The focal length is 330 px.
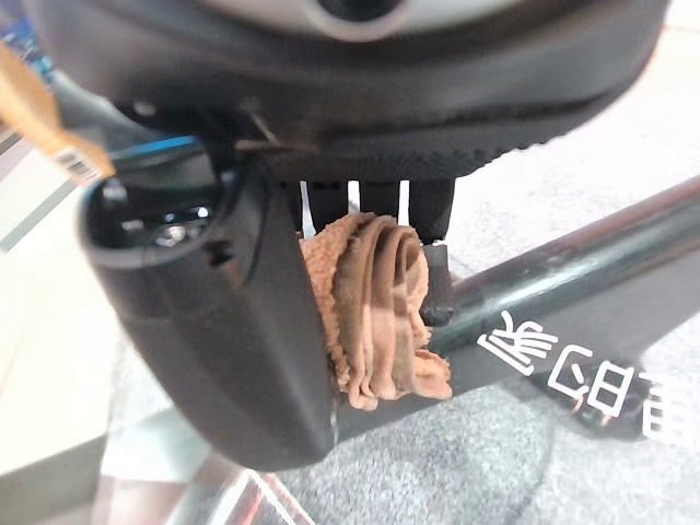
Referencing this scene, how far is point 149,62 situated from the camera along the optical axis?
0.148ft

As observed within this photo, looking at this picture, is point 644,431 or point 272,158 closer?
point 272,158

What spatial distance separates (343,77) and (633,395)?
17.1 cm

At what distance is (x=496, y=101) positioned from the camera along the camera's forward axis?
51mm

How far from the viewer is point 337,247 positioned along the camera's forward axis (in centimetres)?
9.0

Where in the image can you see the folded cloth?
[377, 316]

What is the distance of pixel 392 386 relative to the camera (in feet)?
0.308

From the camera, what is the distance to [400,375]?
94 mm

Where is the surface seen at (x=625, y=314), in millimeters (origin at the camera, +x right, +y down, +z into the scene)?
(114, 17, 137)

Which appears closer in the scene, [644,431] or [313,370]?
[313,370]

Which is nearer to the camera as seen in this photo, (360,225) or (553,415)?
(360,225)

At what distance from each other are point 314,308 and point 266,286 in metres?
0.020

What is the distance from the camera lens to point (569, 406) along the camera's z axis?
0.472 ft

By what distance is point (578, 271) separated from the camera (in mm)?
135

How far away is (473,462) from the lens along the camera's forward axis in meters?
0.150

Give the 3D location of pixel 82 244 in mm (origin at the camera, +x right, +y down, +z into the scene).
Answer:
(-42, -5, 52)

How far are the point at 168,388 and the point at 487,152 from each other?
0.077 metres

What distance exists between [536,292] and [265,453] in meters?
0.113
